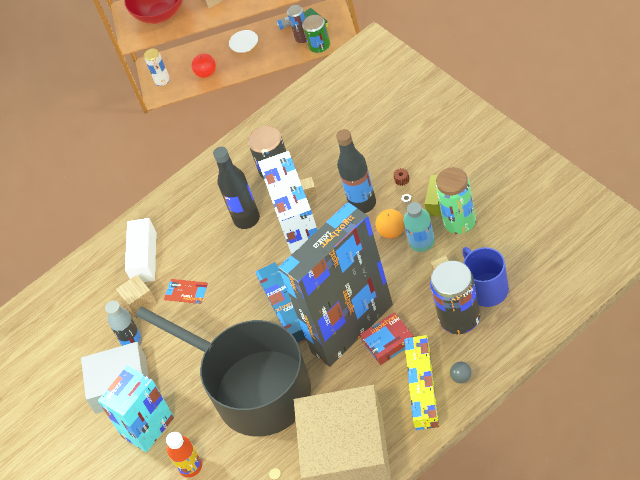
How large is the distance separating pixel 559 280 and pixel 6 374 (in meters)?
1.164

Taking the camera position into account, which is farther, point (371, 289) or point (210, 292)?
point (210, 292)

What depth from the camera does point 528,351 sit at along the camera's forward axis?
8.963 feet

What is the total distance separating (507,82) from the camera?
4.387 m

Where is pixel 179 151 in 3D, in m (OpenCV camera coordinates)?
(-0.450, -0.283, 4.485)

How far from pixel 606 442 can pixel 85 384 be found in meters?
1.476

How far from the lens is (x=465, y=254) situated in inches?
111.44

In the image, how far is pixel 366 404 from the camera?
103.38 inches

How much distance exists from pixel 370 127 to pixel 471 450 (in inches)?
39.87

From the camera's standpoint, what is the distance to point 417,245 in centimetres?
290.0

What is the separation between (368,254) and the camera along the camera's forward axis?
2680 mm

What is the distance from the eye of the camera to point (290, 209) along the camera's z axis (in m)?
2.803

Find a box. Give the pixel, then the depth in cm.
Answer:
[386, 338], 277.8 cm

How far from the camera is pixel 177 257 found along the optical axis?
3.032 meters

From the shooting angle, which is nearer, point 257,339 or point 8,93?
point 257,339

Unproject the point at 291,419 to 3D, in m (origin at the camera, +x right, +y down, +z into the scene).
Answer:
(-0.055, 0.349, 2.726)

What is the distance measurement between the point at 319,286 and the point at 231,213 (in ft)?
1.518

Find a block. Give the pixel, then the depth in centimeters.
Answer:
[141,249], 299.1 centimeters
